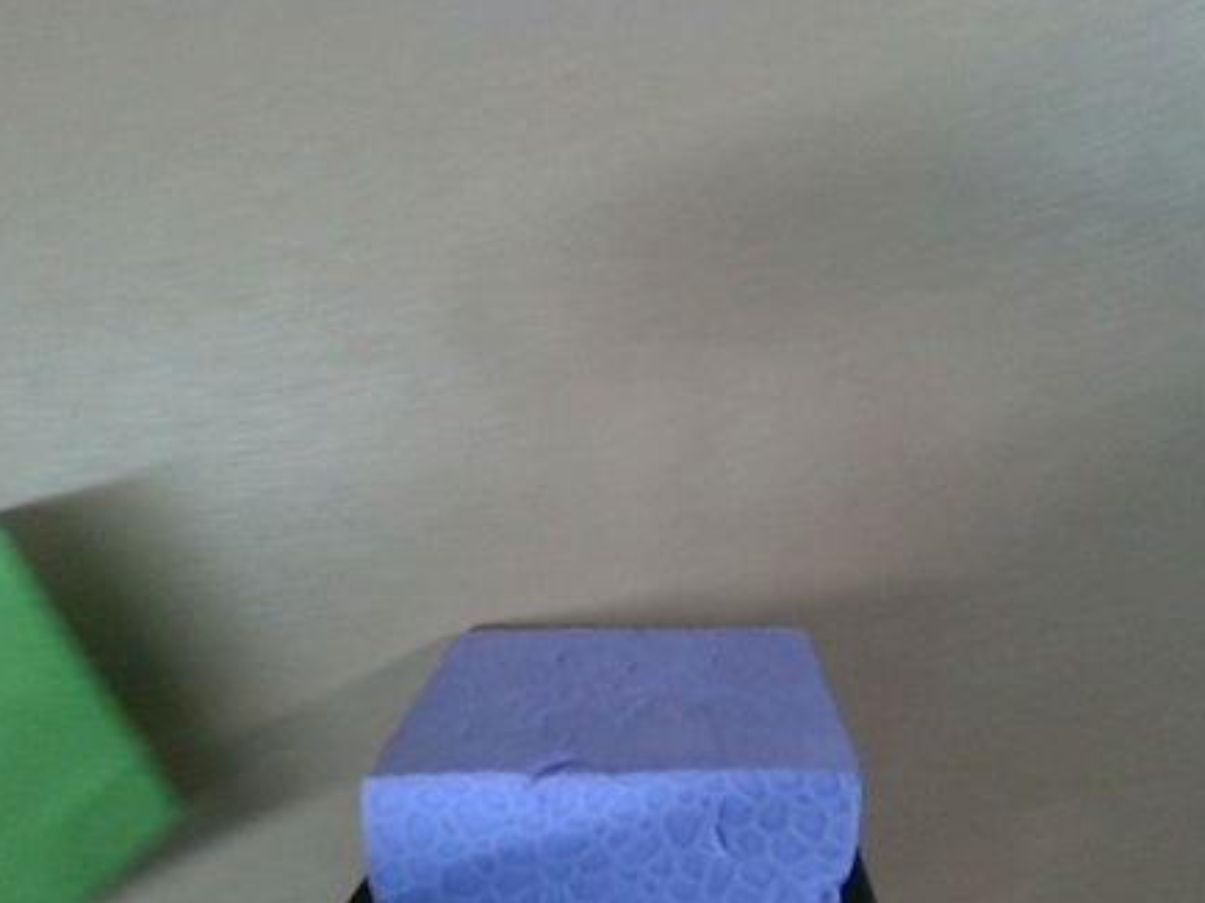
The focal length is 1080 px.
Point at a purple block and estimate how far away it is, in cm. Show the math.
Position in the image: (610, 818)
Opposite edges: (378, 900), (835, 900)
Size in the image = 835 - 378 = 457 px
Actual size ≈ 5.4 cm
Distance from the camera = focal length * actual size / size in the image = 1080 * 5.4 / 457 = 12.8 cm
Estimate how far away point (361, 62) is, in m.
0.166
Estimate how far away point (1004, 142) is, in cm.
17.0
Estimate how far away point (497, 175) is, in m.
0.169
